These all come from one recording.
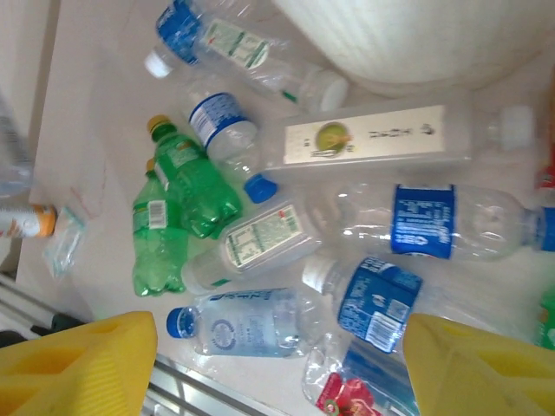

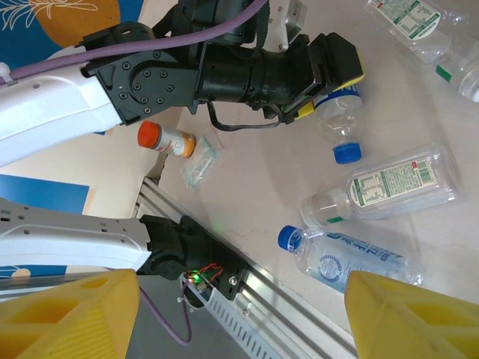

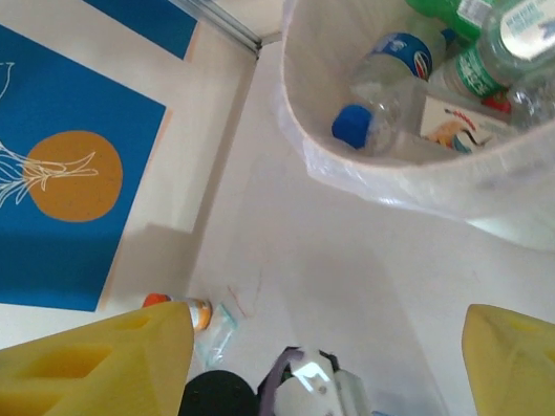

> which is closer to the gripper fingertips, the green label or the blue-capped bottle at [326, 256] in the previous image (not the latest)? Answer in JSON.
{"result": "blue-capped bottle"}
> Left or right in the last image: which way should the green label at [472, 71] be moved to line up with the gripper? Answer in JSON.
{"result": "left"}
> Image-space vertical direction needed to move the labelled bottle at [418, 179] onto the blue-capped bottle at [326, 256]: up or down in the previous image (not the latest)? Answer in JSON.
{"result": "down"}
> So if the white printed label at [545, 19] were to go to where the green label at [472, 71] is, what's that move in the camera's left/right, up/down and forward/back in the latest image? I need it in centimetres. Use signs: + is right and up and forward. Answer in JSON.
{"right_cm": -2.3, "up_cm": -1.7, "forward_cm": 5.2}
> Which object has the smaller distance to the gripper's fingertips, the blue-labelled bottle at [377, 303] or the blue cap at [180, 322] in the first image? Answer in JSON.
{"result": "blue-labelled bottle"}
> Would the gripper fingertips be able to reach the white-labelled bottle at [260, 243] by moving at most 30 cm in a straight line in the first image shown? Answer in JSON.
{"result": true}
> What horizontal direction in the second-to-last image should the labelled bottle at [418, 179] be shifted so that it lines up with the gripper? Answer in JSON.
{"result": "left"}
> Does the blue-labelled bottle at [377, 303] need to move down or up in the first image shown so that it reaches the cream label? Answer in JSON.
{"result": "up"}
